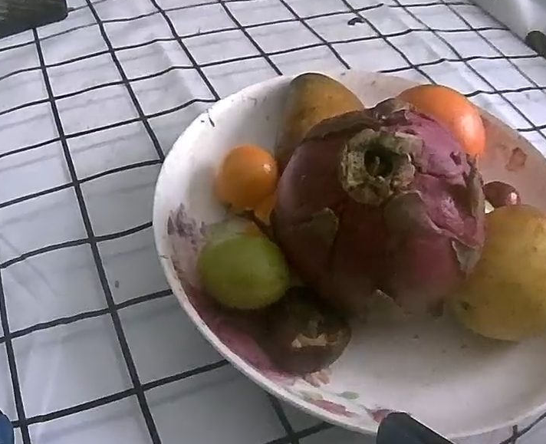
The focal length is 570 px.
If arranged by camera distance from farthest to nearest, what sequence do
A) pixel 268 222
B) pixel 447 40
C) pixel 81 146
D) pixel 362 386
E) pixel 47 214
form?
1. pixel 447 40
2. pixel 81 146
3. pixel 47 214
4. pixel 268 222
5. pixel 362 386

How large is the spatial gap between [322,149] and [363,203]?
0.082 feet

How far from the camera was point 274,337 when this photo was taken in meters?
0.201

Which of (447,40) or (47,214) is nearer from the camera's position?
(47,214)

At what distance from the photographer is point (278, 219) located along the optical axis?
20.1cm

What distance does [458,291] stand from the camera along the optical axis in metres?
0.209

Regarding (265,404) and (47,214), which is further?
(47,214)

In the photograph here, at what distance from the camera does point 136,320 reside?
22.5 centimetres

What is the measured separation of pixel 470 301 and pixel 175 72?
22.9cm

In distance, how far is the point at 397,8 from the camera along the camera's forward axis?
17.05 inches

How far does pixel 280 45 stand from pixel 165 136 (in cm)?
12.3

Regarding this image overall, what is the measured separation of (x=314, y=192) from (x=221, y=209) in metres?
0.079

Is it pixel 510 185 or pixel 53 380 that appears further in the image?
pixel 510 185

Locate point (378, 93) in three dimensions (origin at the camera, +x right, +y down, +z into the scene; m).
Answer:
(0.058, -0.070, 0.303)

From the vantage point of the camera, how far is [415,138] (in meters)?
0.179

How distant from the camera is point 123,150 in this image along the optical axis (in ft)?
0.963

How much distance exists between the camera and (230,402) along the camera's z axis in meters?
0.205

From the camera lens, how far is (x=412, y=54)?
38.5 centimetres

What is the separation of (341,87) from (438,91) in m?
0.048

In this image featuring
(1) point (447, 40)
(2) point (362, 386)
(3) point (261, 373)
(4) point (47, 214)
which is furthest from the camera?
(1) point (447, 40)

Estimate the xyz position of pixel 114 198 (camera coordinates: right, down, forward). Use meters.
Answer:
(-0.076, -0.012, 0.269)

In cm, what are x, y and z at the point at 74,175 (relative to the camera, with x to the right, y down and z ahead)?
(-10.0, -2.5, 27.9)

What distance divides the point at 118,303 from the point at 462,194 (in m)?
0.143
